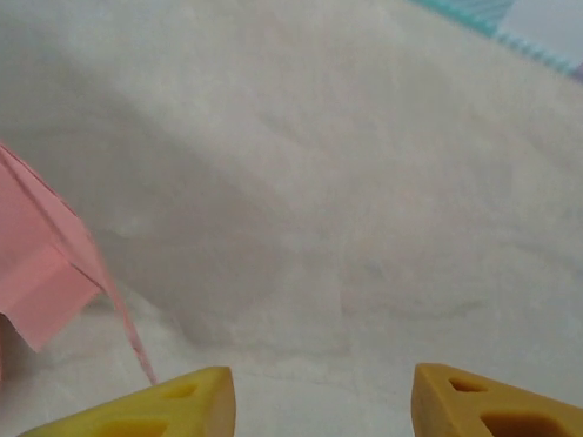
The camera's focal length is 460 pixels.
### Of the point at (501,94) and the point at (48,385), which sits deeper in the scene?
the point at (501,94)

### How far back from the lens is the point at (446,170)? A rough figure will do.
about 33 centimetres

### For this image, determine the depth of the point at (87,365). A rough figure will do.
about 24 centimetres

